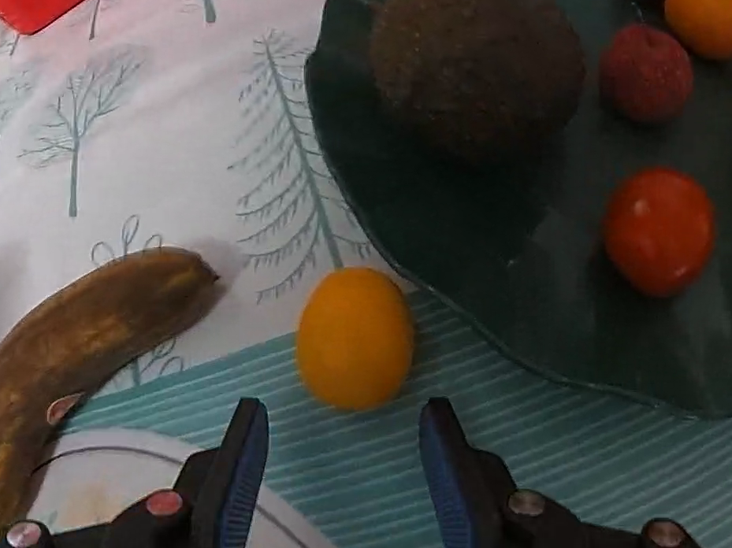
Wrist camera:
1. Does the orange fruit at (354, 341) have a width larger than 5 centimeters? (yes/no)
no
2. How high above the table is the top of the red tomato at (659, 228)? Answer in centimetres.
3.3
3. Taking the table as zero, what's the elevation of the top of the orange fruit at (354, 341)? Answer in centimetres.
2.8
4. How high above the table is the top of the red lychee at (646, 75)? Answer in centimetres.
3.6
